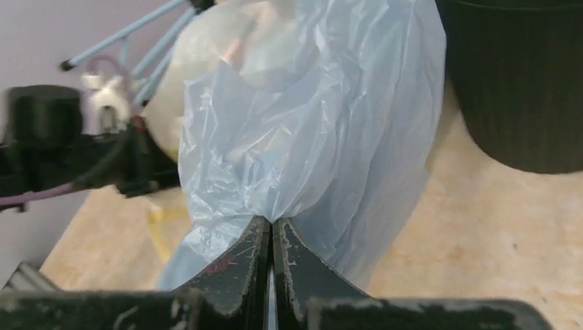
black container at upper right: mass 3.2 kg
Which of the point located at 554,75 and the point at 290,225 is at the front, depth-wise? Return JSON. -> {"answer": "point at 290,225"}
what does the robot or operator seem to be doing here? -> It seems to be picking up or moving a thin plastic bag.
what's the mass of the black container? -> The black container's mass is 3.2 kg.
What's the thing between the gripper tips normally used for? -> A plastic bag like that is normally used for holding or carrying things, or for lining a bin.
Depth reading at the point located at 325,113 (centimetres)? Return JSON. -> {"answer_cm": 13.3}
Depth of the point at 170,192 from the viewer (centimetres)? Return JSON. -> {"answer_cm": 53.5}
Given the point at 154,146 and the point at 502,131, return the one farther from the camera. Return JSON. -> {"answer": "point at 154,146"}
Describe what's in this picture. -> A dark gripper has hold of a crumpled, see-through pale blue plastic bag, with a black round container at the upper right and blurry dark equipment on the left, over a light tan surface.
